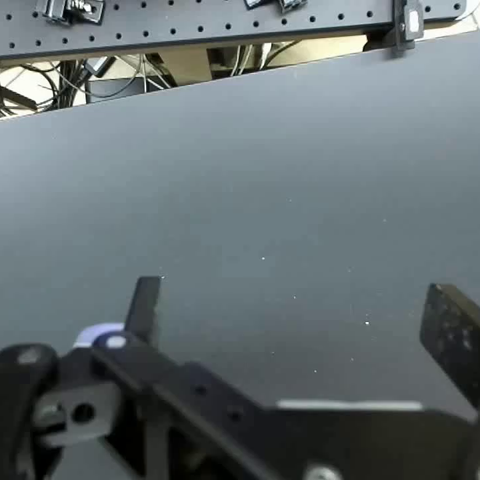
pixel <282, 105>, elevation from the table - 0.0 cm
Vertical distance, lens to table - 56.7 cm
